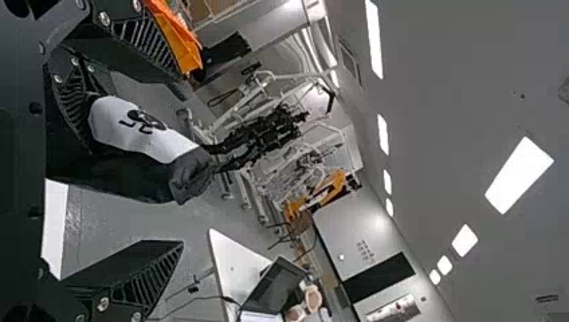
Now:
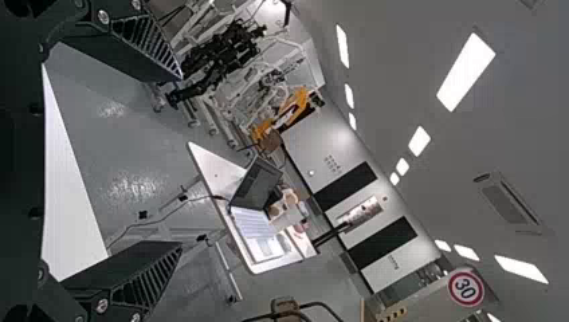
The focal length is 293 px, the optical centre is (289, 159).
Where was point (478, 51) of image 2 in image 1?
[532, 156]
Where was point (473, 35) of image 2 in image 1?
[525, 139]
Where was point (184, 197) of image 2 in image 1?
[194, 289]
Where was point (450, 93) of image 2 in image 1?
[500, 195]
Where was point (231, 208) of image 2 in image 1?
[241, 314]
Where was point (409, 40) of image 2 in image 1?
[453, 136]
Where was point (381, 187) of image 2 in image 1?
[420, 284]
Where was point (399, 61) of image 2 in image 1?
[441, 154]
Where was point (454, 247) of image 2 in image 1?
out of view
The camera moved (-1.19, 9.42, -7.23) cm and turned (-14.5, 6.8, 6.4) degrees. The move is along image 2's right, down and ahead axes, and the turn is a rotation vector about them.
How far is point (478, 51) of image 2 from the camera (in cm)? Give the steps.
Same point in image 1: (532, 156)
Lens distortion: small
Corrected for the turn = (532, 156) rotated by (14.5, -6.8, -6.4) degrees = (482, 59)
Parallax in y = 59 − 51 = 8 px, too small to triangulate
Depth ≈ 239.7 cm
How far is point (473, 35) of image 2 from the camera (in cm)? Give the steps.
Same point in image 1: (525, 139)
Lens distortion: small
Corrected for the turn = (525, 139) rotated by (14.5, -6.8, -6.4) degrees = (477, 42)
Parallax in y = 42 − 35 = 7 px, too small to triangulate
Depth ≈ 234.3 cm
